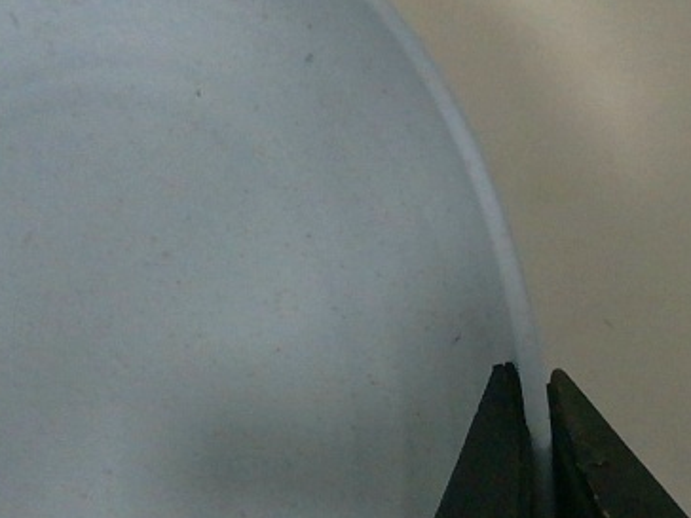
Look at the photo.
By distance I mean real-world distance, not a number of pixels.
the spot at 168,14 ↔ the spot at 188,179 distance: 33 mm
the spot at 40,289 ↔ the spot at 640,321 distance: 122 mm
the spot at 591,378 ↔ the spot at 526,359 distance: 66 mm
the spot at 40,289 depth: 156 mm
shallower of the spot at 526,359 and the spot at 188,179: The spot at 526,359
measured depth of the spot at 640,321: 154 mm
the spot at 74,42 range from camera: 162 mm
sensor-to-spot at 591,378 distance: 153 mm
